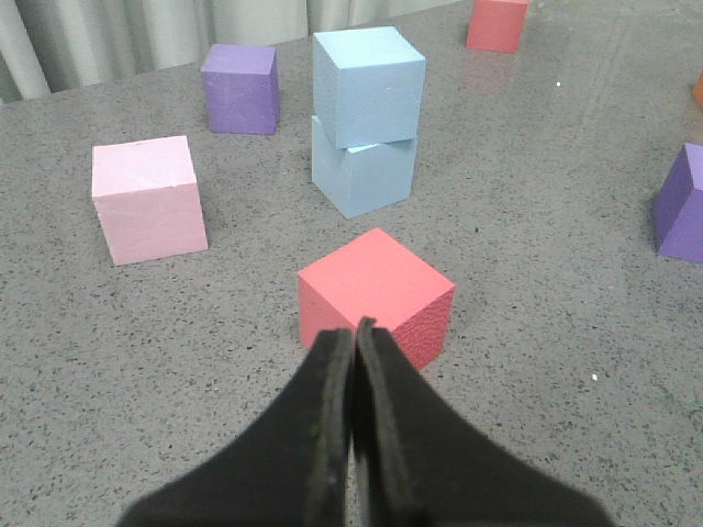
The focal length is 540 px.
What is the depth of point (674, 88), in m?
0.611
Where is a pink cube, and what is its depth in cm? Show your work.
Location: (371, 277)
Endpoints: (299, 279), (450, 308)
Apparent size = √((450 − 299)² + (308 − 279)²) = 154 px
Actual size ≈ 8.4 cm
Distance from the camera = focal length × actual size / apparent size = 540 × 8.4 / 154 = 29.5 cm
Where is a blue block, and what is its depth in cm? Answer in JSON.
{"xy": [367, 70], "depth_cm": 34.6}
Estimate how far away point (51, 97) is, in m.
0.545
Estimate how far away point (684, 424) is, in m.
0.296
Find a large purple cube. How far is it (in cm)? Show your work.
Location: (240, 77)
Endpoints: (240, 45), (240, 132)
Apparent size = 132 − 45 = 87 px
Actual size ≈ 8.1 cm
Distance from the camera = focal length × actual size / apparent size = 540 × 8.1 / 87 = 50.3 cm
